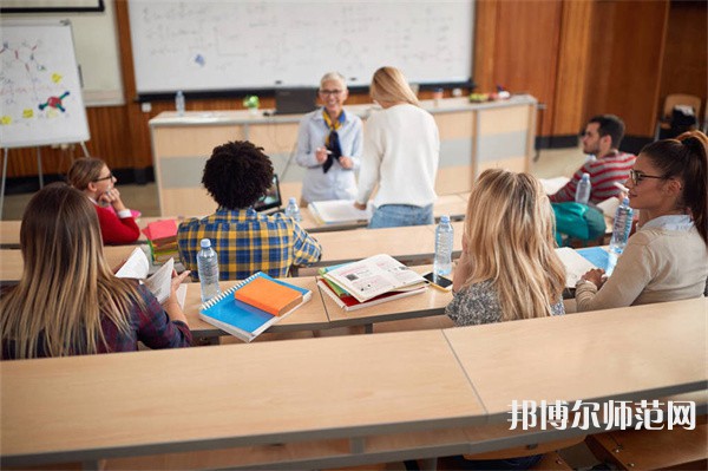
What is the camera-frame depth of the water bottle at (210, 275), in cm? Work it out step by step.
Edge pixels: (205, 238), (211, 300)
Physical span across the line of sight ≈ 26.0 cm
Span in pixels = √((211 − 205)² + (300 − 238)²) = 62 px
Focal length ≈ 590 px
Depth = focal length × physical span / span in pixels = 590 × 26.0 / 62 = 247.4 cm
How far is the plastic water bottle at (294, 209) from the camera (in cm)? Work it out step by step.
Edge pixels: (291, 197), (297, 222)
Physical span across the line of sight ≈ 16.2 cm
Span in pixels = √((297 − 291)² + (222 − 197)²) = 26 px
Depth = focal length × physical span / span in pixels = 590 × 16.2 / 26 = 367.6 cm
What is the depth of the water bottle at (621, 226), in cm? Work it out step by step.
Edge pixels: (627, 197), (617, 255)
Physical span across the line of sight ≈ 33.5 cm
Span in pixels = √((627 − 617)² + (255 − 197)²) = 59 px
Depth = focal length × physical span / span in pixels = 590 × 33.5 / 59 = 335.0 cm
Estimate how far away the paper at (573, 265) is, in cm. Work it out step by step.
Edge pixels: (556, 249), (581, 278)
Physical span across the line of sight ≈ 18.8 cm
Span in pixels = √((581 − 556)² + (278 − 249)²) = 38 px
Depth = focal length × physical span / span in pixels = 590 × 18.8 / 38 = 291.9 cm
